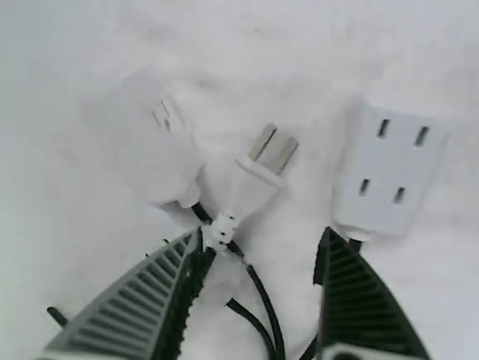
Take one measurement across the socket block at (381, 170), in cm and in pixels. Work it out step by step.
Real span ≈ 3.0 cm
Edges: (344, 156), (427, 188)
Apparent span = √((427 − 344)² + (188 − 156)²) = 89 px
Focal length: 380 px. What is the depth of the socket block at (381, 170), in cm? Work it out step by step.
Distance = focal length × real span / apparent span = 380 × 3.0 / 89 = 12.8 cm
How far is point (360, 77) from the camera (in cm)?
13.5
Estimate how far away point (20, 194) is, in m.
0.181
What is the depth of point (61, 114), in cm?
16.2
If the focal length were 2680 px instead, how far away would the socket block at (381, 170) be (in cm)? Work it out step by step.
Distance = focal length × real span / apparent span = 2680 × 3.0 / 89 = 90.3 cm
